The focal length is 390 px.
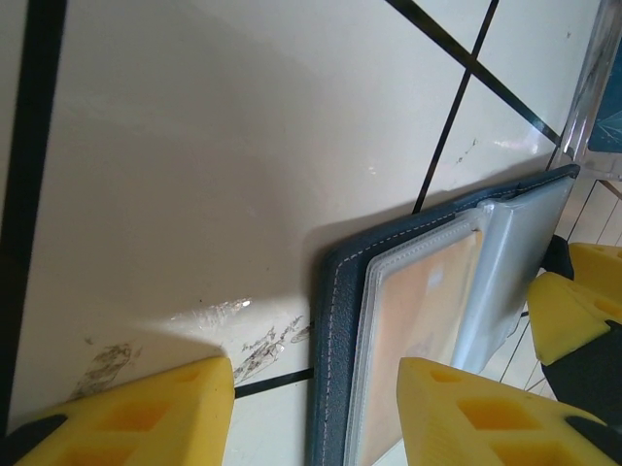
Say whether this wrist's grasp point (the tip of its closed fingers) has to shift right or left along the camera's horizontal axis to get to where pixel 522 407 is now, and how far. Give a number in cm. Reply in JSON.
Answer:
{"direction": "right", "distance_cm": 3.6}

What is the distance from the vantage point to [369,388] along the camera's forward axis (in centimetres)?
12.2

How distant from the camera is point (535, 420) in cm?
6.3

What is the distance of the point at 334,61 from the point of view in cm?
7.9

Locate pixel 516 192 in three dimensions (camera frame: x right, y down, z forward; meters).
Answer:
(0.084, -0.017, 0.154)

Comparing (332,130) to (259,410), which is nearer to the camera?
(332,130)

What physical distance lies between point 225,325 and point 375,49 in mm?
71

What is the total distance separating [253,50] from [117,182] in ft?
0.106

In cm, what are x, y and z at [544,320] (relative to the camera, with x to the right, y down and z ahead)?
(10.7, 3.9, 17.3)

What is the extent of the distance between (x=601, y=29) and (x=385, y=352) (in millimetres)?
161

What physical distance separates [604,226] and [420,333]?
0.289 m

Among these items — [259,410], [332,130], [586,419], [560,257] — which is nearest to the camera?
[586,419]

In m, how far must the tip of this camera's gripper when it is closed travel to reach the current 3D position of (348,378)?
0.026

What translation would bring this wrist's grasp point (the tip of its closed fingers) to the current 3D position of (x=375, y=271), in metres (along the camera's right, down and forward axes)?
(0.016, -0.025, 0.008)

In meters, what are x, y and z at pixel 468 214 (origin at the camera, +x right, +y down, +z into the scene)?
(0.054, -0.007, 0.130)

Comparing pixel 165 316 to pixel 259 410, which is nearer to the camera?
pixel 165 316

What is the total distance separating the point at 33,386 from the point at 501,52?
14.5 centimetres

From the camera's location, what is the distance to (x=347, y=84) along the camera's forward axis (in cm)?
8.4

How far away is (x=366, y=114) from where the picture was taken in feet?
0.298

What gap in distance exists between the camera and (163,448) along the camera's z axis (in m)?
0.056

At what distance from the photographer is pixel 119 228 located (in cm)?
6.4

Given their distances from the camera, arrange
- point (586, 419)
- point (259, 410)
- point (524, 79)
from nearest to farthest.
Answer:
point (586, 419) < point (259, 410) < point (524, 79)

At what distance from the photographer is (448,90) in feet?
0.355

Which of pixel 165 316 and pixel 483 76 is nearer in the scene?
pixel 165 316

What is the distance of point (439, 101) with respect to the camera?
108mm

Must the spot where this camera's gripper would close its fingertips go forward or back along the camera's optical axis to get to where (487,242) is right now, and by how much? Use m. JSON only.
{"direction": "forward", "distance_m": 0.049}

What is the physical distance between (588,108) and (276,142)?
168 millimetres
